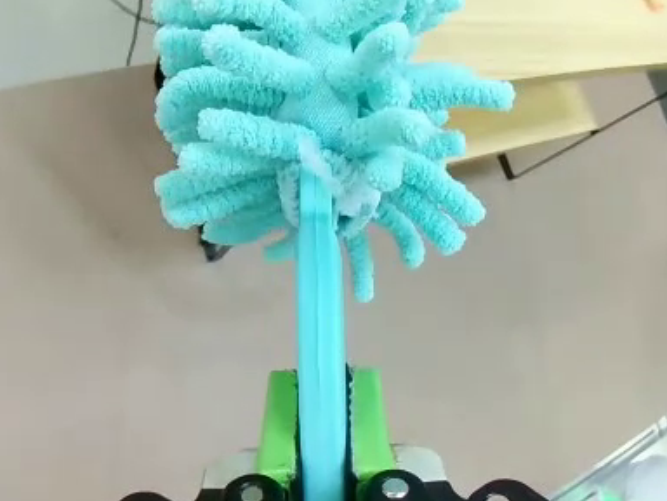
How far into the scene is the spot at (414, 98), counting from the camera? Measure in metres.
I'd say 0.139 m.
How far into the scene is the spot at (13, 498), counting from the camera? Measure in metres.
I'd say 0.479 m.
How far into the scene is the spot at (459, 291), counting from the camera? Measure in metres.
I'd say 0.728 m.
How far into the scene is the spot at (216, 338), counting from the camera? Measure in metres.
I'd say 0.596 m.
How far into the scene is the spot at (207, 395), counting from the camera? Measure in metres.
I'd say 0.580 m.
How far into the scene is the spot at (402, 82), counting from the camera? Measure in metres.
I'd say 0.132 m.
